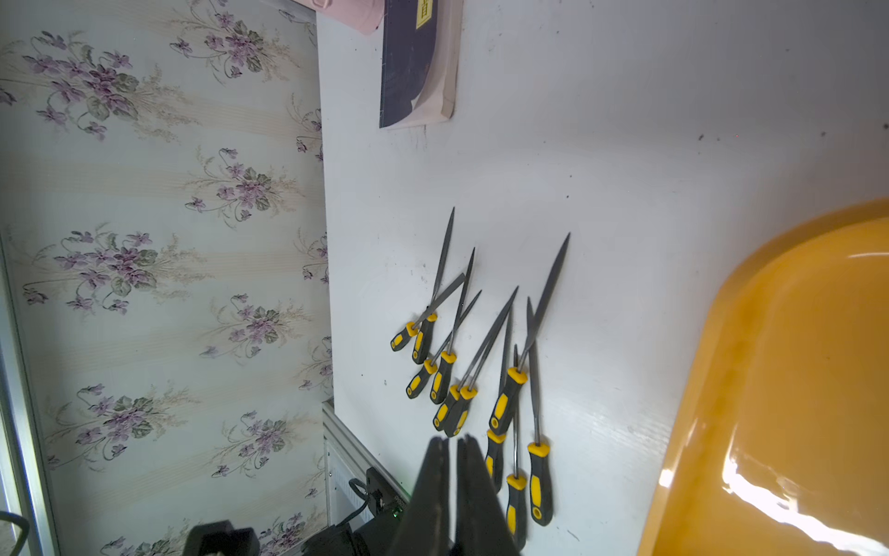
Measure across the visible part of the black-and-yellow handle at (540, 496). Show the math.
Real size ≈ 6.2 cm
Opposite edges: (539, 445), (542, 525)
Size in pixels = √((542 − 539)² + (525 − 445)²) = 80 px
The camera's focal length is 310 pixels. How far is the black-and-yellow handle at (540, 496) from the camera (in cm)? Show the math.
Distance = focal length × real size / size in pixels = 310 × 6.2 / 80 = 24.0 cm
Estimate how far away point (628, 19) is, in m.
0.193
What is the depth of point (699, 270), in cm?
17.8
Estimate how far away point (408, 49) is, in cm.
32.1
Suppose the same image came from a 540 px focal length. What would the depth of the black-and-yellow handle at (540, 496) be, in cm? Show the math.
Distance = focal length × real size / size in pixels = 540 × 6.2 / 80 = 41.9 cm
